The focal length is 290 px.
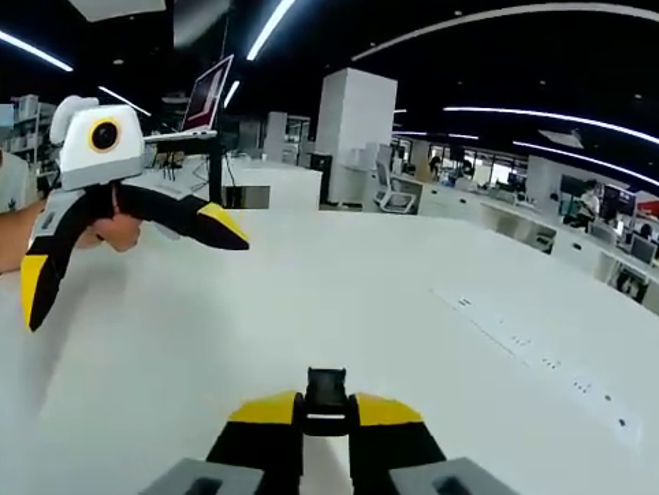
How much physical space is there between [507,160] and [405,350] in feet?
18.905

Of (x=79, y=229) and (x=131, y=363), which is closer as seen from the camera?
(x=131, y=363)

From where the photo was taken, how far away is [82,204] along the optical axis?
180mm

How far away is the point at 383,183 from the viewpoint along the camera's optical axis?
11.399 ft

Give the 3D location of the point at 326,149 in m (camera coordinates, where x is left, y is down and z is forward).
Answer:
(0.057, -1.750, 4.977)

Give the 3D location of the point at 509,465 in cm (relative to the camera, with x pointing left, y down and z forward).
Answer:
(-10.1, 11.7, 10.2)

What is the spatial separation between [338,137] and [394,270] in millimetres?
4649

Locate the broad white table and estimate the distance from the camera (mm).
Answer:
(341, 300), 279 mm

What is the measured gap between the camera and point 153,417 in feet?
0.382

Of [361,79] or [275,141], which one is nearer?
[361,79]

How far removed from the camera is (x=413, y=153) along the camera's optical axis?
5.619 meters

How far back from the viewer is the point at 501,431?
0.128 m

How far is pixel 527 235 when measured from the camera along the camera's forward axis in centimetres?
266.6

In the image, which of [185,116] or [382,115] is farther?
[382,115]

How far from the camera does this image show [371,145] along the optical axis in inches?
159.74

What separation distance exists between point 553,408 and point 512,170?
18.750ft

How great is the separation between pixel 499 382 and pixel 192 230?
0.878ft

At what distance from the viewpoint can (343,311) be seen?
25.9cm
